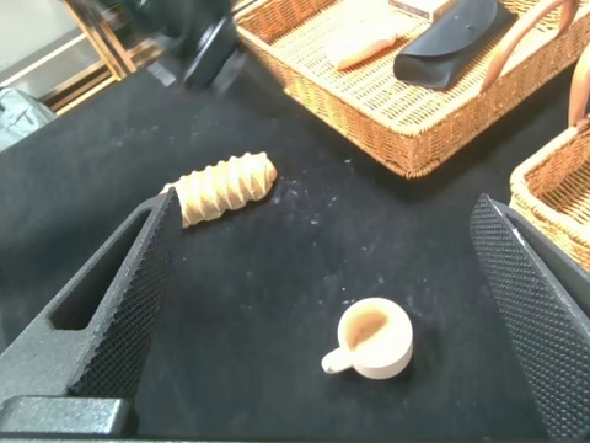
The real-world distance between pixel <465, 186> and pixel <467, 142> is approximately six centimetres.
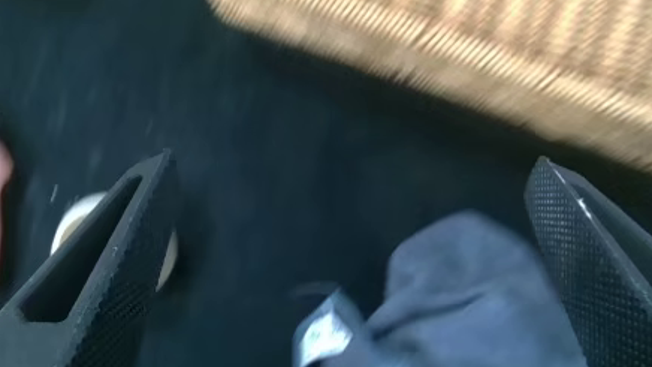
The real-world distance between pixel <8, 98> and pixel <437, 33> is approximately twenty-six centimetres.
